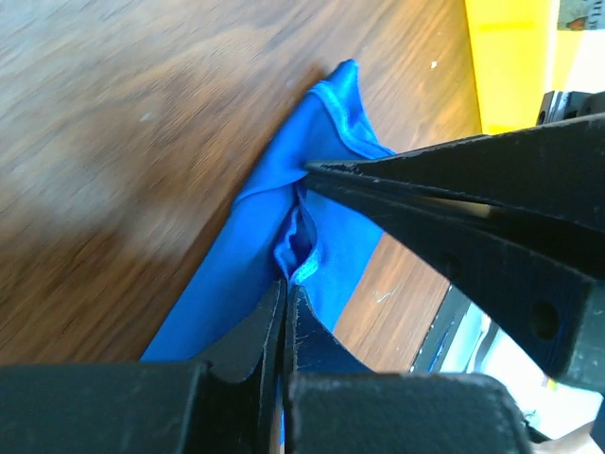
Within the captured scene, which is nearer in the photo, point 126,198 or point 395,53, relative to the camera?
point 126,198

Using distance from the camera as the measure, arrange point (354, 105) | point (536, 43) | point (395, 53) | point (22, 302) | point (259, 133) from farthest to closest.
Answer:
point (536, 43) > point (395, 53) > point (354, 105) > point (259, 133) > point (22, 302)

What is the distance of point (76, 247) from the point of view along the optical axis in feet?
0.341

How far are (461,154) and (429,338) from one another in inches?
15.26

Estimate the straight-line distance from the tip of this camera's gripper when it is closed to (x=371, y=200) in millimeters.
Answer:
50

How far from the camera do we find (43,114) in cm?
9.0

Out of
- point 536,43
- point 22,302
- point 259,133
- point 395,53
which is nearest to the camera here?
point 22,302

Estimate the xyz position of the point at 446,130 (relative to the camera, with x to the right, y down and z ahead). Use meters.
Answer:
(0.119, -0.086, 0.317)

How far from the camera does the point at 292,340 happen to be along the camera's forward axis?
8.8 centimetres

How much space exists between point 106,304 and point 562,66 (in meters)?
0.464

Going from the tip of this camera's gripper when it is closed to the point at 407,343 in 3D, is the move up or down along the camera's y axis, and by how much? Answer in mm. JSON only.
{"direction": "down", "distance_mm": 94}

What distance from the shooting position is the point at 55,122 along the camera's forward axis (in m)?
0.093

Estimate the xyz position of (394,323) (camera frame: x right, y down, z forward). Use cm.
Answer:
(7.8, 8.5, 33.4)

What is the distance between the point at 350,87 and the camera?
174 millimetres

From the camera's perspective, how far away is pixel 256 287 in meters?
0.155

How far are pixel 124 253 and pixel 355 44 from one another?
0.147m

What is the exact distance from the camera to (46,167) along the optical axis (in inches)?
3.69

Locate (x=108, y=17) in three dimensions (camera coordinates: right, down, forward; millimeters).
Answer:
(-53, -56, 96)

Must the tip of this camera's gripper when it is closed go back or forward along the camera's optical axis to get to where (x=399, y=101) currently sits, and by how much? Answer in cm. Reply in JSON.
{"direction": "forward", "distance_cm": 8.8}

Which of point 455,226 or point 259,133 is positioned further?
point 259,133

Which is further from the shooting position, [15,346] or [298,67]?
[298,67]

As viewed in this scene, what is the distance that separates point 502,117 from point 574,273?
347mm

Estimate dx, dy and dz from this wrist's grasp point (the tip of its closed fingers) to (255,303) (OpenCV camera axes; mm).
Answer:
(-14, 6, 7)

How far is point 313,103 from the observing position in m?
0.162

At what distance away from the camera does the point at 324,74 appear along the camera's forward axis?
0.562 feet

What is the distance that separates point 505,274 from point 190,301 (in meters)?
0.106

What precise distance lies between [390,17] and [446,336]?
408mm
